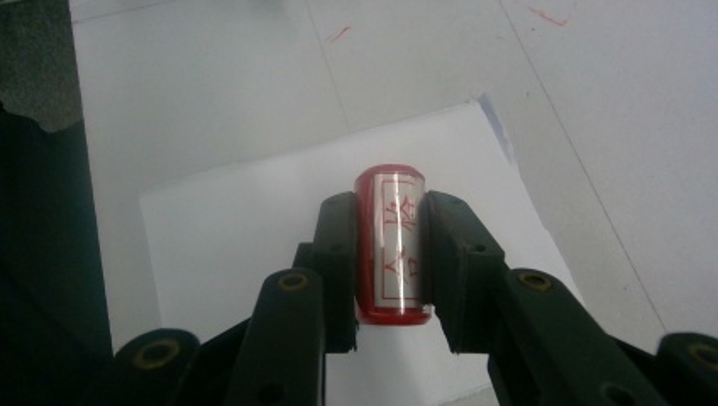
Q1. how far apart the surface at (x=129, y=337) and the red cylindrical stamp at (x=390, y=246)
I need it in m.
A1. 0.105 m

Q2. Is the red cylindrical stamp at (x=390, y=246) more distant from the camera than 0.06 m?
A2. yes

Q3. The surface at (x=222, y=303) and the surface at (x=315, y=279): which is further from the camera?
A3. the surface at (x=222, y=303)

Q4. I want to know how far the surface at (x=298, y=115) is from the camera. I need it in m.
A4. 0.160 m

Q5. Judging by depth only, is the surface at (x=129, y=337) nearer to the viewer than the surface at (x=36, y=279)?
A5. yes

